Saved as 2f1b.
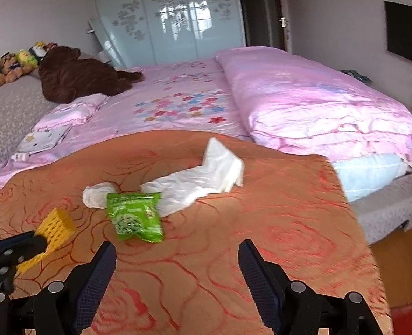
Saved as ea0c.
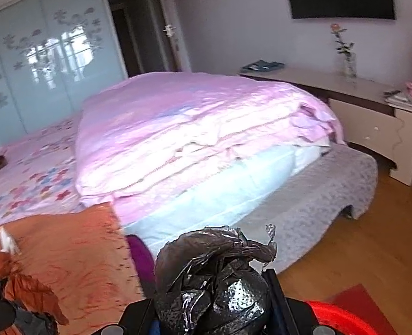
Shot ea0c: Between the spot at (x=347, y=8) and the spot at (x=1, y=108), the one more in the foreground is the spot at (x=347, y=8).
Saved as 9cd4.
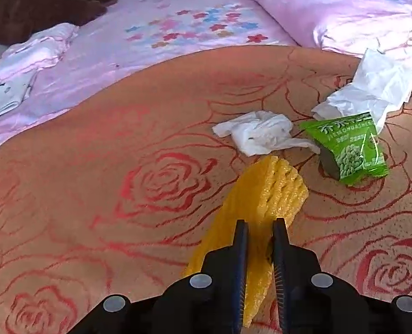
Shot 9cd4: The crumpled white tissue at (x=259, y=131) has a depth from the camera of 19.1 cm.
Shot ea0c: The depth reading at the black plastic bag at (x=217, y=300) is 8.9 cm.
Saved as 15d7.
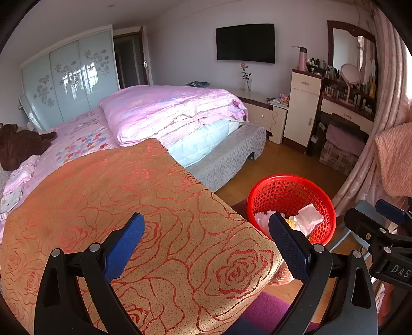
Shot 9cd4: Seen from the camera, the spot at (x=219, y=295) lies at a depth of 7.2 cm.
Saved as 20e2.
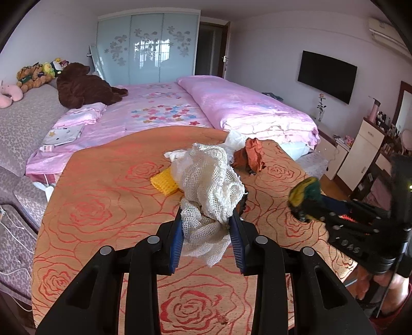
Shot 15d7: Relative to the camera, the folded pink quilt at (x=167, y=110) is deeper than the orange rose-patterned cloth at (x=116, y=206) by 49.8 cm.
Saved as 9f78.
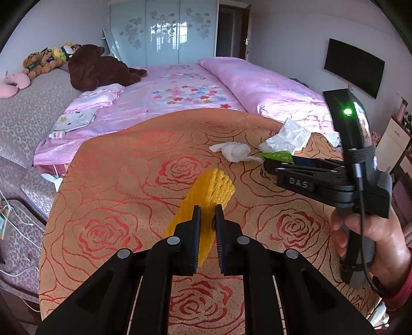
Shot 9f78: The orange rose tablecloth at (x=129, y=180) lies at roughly 20.0 cm from the camera.
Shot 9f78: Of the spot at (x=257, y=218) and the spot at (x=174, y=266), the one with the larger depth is the spot at (x=257, y=218).
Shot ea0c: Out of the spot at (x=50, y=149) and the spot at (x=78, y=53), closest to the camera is the spot at (x=50, y=149).
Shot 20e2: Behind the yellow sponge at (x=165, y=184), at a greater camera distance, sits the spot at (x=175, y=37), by 215.9 cm.
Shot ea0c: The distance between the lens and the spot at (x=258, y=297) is 9.0 cm.
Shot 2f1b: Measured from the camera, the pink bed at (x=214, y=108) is 84.9 cm away.
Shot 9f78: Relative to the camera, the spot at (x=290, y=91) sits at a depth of 68.3 cm.
